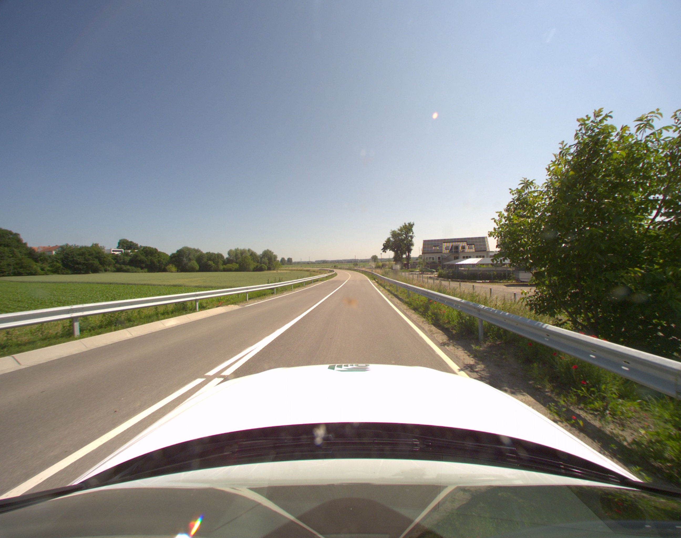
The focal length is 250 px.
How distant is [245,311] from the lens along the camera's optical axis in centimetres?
979

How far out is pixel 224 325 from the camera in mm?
7290

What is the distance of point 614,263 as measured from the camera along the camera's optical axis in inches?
180

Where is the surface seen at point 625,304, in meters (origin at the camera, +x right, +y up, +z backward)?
(4.81, -0.62, -4.37)

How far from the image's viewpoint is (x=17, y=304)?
100ft

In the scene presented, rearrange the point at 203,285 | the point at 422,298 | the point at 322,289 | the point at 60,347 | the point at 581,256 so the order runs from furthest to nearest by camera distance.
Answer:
the point at 203,285
the point at 322,289
the point at 422,298
the point at 60,347
the point at 581,256

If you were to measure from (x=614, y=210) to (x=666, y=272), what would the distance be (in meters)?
1.32

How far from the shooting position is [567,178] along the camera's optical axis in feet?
15.7

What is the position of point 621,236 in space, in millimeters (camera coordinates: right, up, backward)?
(4881, 550, -4504)

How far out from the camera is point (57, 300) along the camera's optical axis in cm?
3259

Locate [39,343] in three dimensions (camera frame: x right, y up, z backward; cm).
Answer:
(-661, -163, -552)

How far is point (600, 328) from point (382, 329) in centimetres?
444

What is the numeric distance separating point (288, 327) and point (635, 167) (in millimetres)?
7867

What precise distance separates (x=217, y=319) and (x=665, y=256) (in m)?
10.6

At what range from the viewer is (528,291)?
24.0ft

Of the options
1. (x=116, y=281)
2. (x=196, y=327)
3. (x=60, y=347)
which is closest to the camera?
(x=60, y=347)

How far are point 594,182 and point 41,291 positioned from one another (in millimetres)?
74427

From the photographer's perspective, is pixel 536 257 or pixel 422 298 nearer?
pixel 536 257

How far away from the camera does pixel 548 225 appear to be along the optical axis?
4856 mm

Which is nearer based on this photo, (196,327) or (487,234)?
(487,234)

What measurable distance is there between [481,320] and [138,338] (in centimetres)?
794

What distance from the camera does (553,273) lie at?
18.5 feet

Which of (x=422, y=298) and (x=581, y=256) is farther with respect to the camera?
(x=422, y=298)
